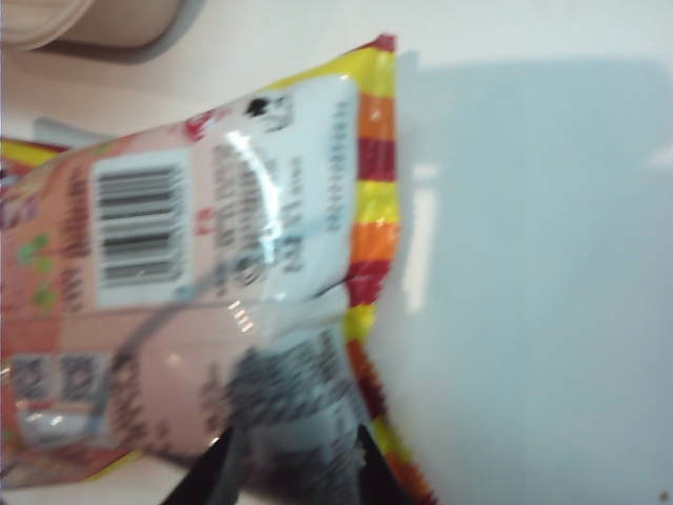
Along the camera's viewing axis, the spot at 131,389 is 0.12 m out.
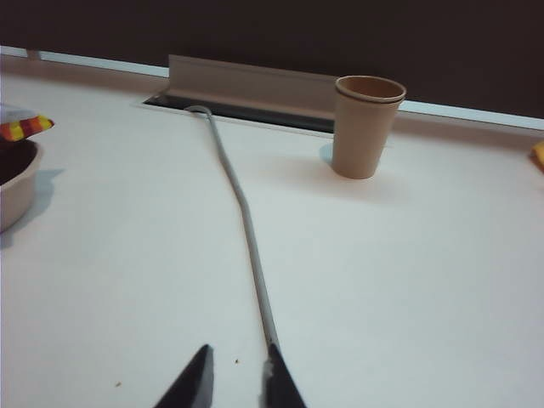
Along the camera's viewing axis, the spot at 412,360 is 0.25 m out.
